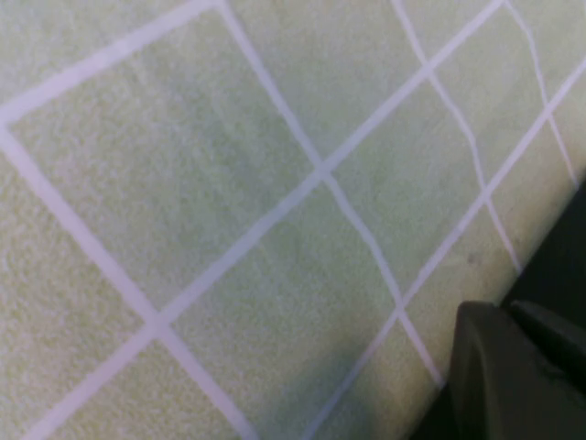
For the log: distance between the surface at 81,222 and the surface at 349,412? -> Approx. 6.7 centimetres
Camera-wise, the surface at 81,222 or the surface at 286,366, which is closer? -> The surface at 81,222
What's the distance from my viewpoint to the surface at 274,389? -> Approx. 10.4 centimetres
30 centimetres — is the surface at 553,246 closer than that to the camera? -> Yep
The surface at 349,412 — depth? -> Approx. 11.6 centimetres
